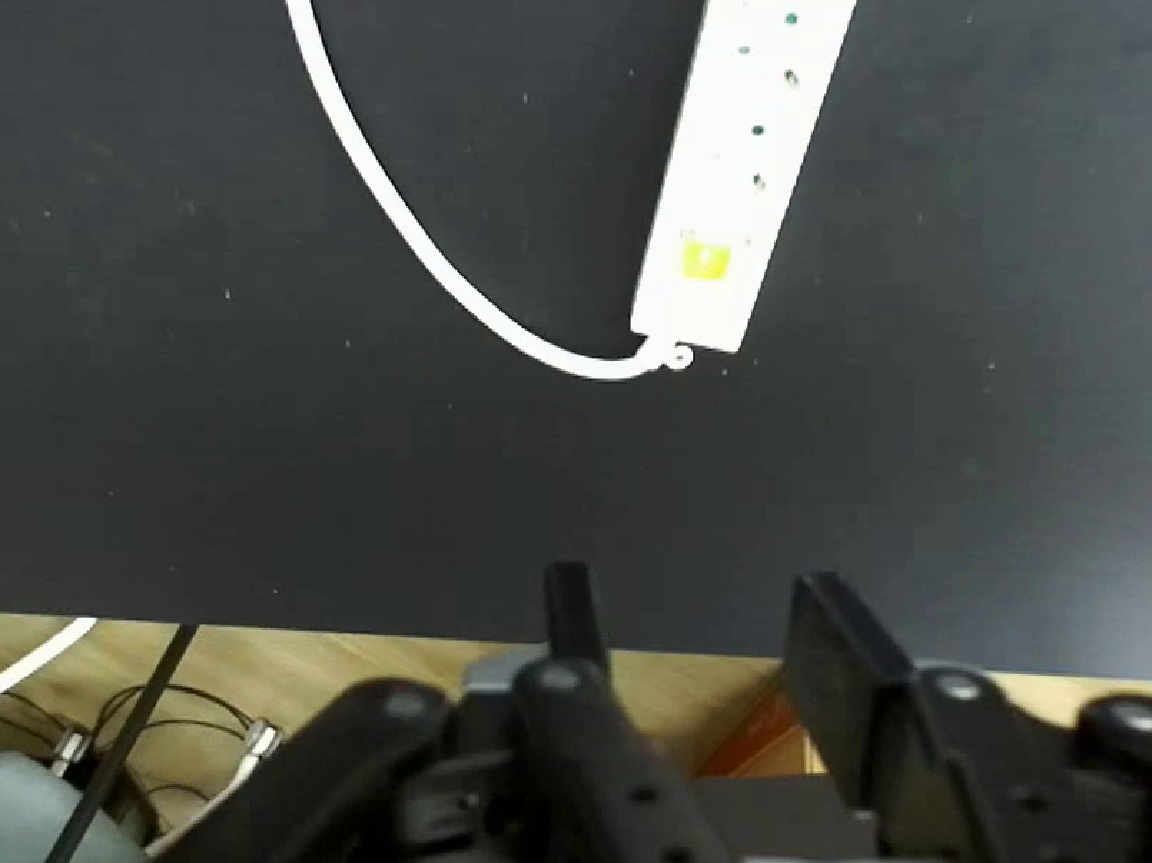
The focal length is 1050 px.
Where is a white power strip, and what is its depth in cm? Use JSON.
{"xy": [766, 52], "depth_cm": 39.5}
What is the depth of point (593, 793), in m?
0.10
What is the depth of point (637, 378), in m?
0.52
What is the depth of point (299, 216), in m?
0.50
